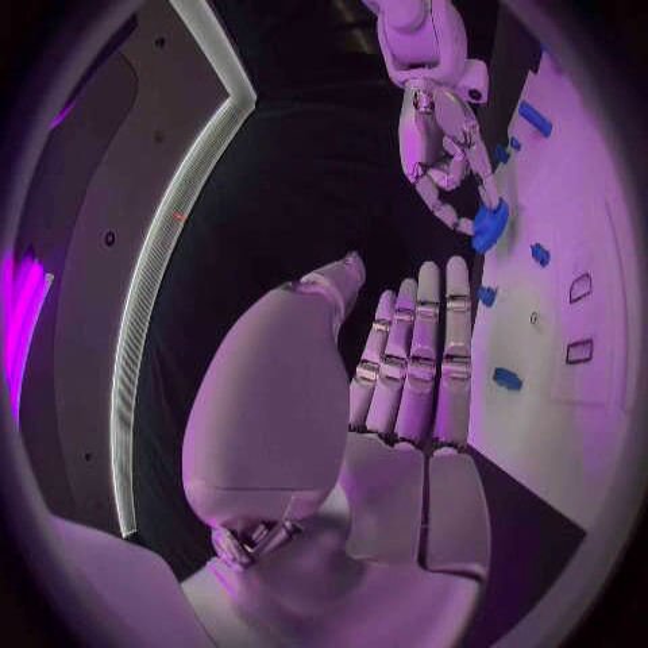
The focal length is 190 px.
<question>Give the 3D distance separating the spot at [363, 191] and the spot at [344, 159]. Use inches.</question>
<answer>Looks like 8.0in.</answer>
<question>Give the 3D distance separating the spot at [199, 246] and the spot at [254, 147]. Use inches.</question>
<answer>Looks like 24.6in.</answer>
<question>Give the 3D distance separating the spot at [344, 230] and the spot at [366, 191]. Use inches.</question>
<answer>Looks like 7.1in.</answer>
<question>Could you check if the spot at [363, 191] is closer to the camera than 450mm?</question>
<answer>no</answer>
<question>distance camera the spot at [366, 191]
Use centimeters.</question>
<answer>I'd estimate 65.6cm.</answer>
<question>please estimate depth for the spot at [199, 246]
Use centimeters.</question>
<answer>81.8cm.</answer>
